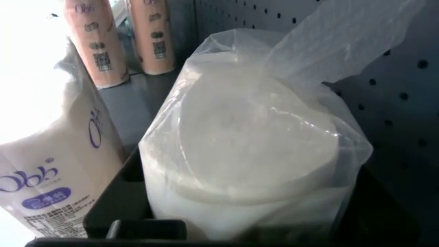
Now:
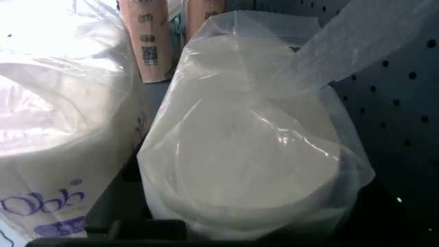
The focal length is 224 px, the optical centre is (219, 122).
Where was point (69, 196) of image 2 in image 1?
[46, 172]
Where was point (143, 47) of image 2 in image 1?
[94, 55]
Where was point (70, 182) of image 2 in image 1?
[45, 160]
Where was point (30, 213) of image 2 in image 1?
[17, 188]
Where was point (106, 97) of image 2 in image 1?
[61, 97]
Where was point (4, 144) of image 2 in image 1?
out of view
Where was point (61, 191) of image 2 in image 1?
[39, 168]
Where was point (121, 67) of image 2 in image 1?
[71, 74]
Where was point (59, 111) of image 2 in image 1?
[26, 111]
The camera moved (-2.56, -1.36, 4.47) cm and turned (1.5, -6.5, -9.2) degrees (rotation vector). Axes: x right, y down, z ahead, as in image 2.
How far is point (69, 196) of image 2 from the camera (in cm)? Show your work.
In image 1: (46, 172)
Lens distortion: small
Corrected for the turn = (46, 172) rotated by (-1.5, 6.5, 9.2) degrees = (77, 150)
Parallax in y = 150 - 196 = -46 px
Pixels from centre = 150 - 122 = 28 px
Depth = (focal length × move down - pixels from centre × move ahead) / parallax = (224 × (-1.36) - 28 × 4.47) / (-46) = (-304.64 - 125.16) / (-46) = -429.8 / (-46) = 9.3 cm
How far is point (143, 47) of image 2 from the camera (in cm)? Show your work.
In image 1: (94, 55)
Lens distortion: small
Corrected for the turn = (94, 55) rotated by (-1.5, 6.5, 9.2) degrees = (137, 49)
Parallax in x = 137 - 143 = -6 px, too small to triangulate
Depth by eye ≈ 36.8 cm
